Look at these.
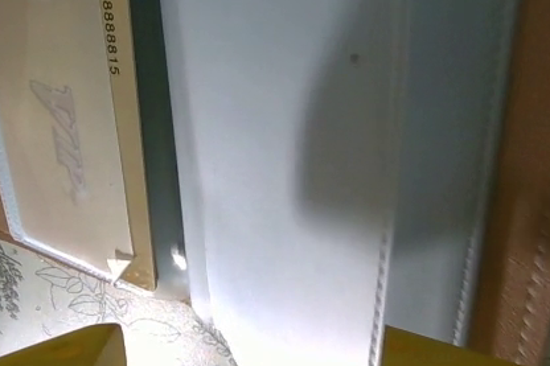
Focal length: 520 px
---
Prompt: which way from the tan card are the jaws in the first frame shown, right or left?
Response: right

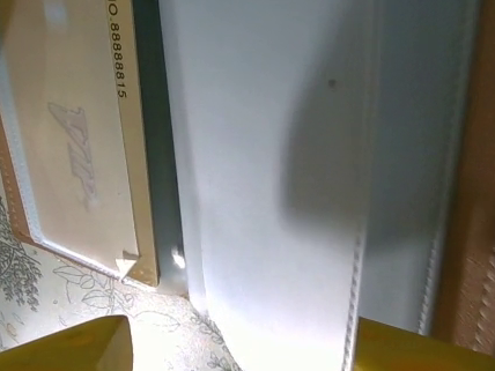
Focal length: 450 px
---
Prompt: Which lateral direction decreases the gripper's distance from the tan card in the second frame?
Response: left

